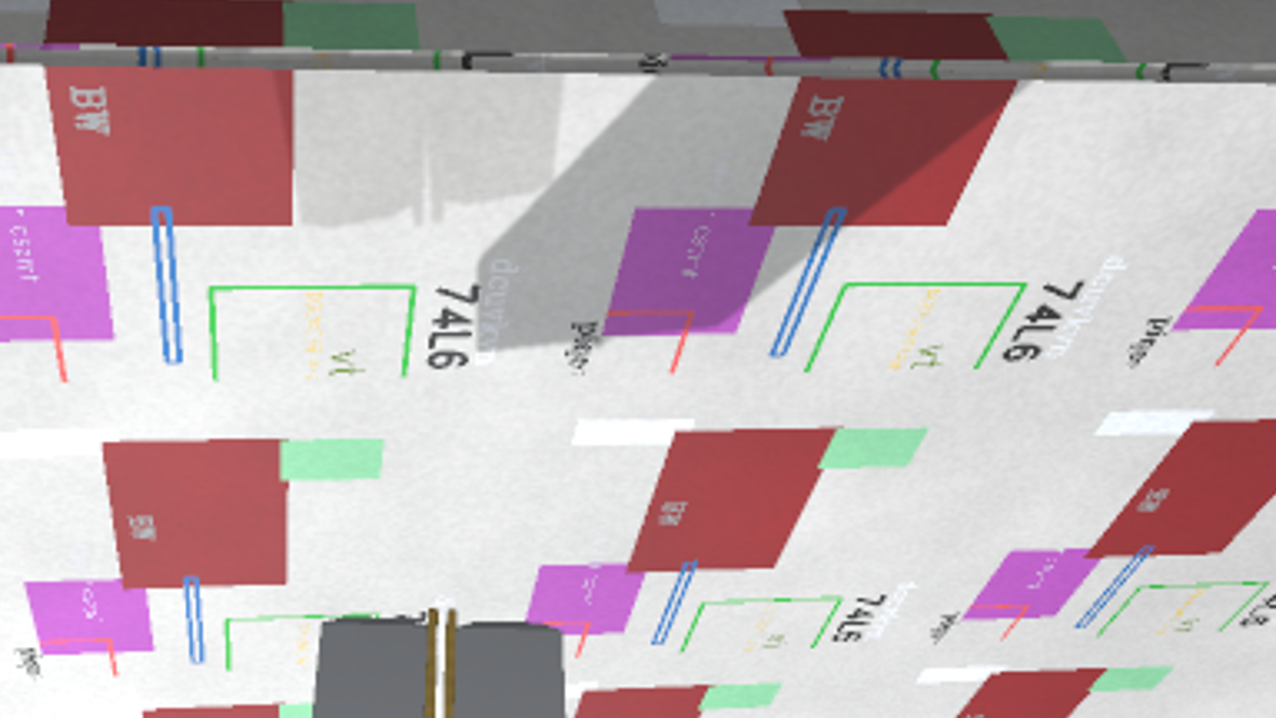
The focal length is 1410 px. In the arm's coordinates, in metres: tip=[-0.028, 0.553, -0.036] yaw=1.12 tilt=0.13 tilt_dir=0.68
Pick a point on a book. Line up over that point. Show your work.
Book: at (413, 310)
Going straight down, the gripper lands at: (419, 425)
Gap right in the image ~ -0.001 m
Gap up in the image ~ 0.015 m
Image right, in the arm's axes = (cos(yaw), sin(yaw)) = (cos(1.12), sin(1.12)) = (0.436, 0.900)
Image up, in the arm's axes = (-sin(yaw), cos(yaw)) = (-0.900, 0.436)
Move = gap right * image right + gap up * image up = -0.001 * (0.436, 0.900) + 0.015 * (-0.900, 0.436) = (-0.014, 0.006) m
New position = tip + move = (-0.028, 0.553) + (-0.014, 0.006) = (-0.042, 0.559) m
Length of the move = sqrt((-0.014)**2 + 0.006**2) = 0.015 m
Lined up before moving (within 0.02 m)? 0.015 < 0.02, so yes
